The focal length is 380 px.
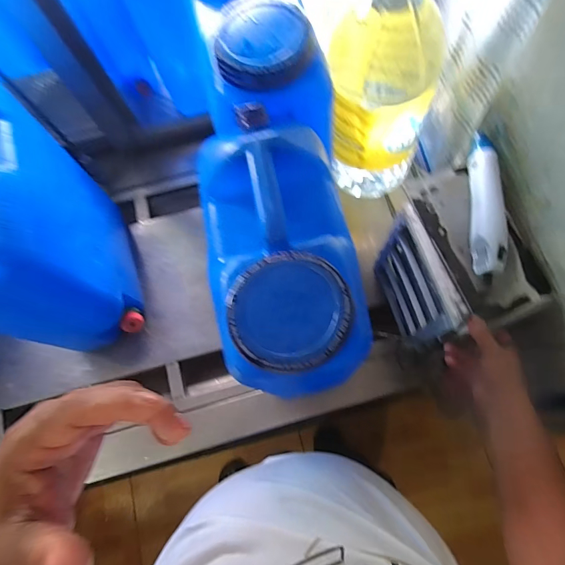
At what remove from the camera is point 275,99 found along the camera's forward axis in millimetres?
508

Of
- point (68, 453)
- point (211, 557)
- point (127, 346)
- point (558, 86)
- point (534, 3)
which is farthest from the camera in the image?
point (127, 346)

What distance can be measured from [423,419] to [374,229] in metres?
0.833

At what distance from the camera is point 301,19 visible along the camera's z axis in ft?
1.567

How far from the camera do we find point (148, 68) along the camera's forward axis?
3.061 feet

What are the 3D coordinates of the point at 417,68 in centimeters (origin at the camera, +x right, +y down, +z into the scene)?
(20.7, -32.3, 58.4)

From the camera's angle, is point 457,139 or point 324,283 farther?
point 457,139

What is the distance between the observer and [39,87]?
826 mm

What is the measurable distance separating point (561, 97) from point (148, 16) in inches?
31.27

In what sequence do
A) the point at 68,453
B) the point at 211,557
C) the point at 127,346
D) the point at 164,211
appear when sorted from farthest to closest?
the point at 164,211 > the point at 127,346 > the point at 211,557 > the point at 68,453

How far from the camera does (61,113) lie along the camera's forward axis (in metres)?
0.871

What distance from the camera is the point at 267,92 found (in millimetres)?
497

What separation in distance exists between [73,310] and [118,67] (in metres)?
0.598

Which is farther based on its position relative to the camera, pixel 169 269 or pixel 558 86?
pixel 169 269

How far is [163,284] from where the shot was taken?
873 mm

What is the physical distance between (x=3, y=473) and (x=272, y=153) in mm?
362

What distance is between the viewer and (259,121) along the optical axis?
45.5cm

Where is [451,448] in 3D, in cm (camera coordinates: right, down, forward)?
(59.5, 58.7, 124.3)

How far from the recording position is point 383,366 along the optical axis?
2.475 feet

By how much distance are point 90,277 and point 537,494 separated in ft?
2.189

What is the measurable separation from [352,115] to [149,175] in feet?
2.008

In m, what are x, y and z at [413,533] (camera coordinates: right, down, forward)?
(0.127, 0.242, 0.337)

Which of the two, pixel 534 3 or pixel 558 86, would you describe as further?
pixel 534 3
